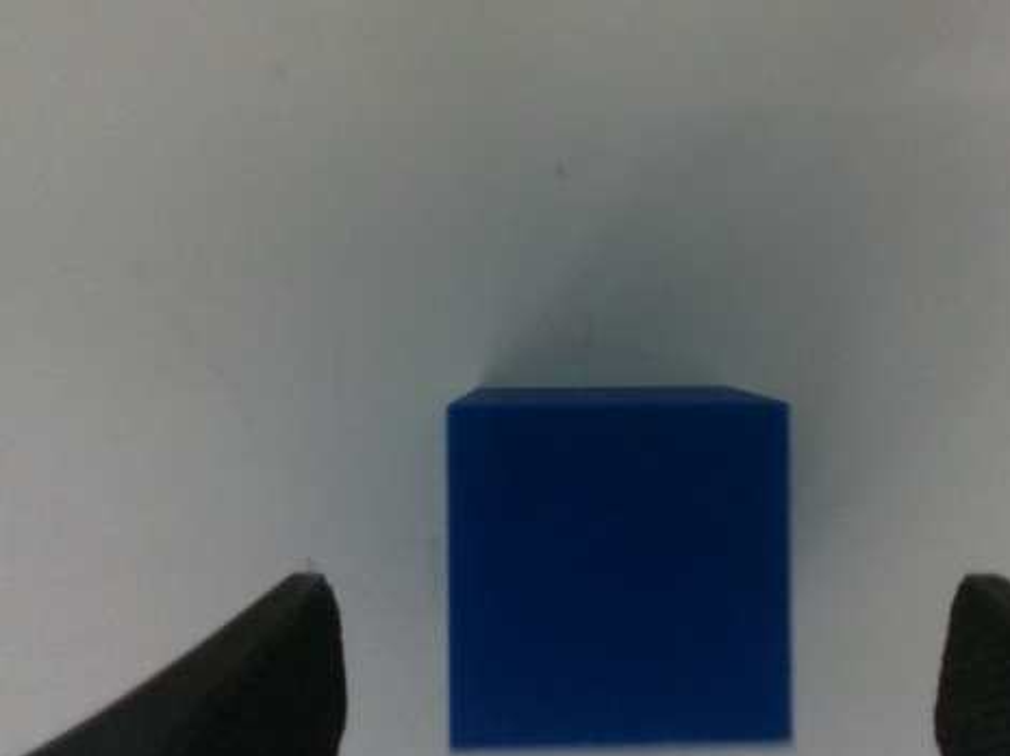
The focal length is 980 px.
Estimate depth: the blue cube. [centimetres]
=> 13.4
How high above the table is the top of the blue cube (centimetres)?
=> 5.8
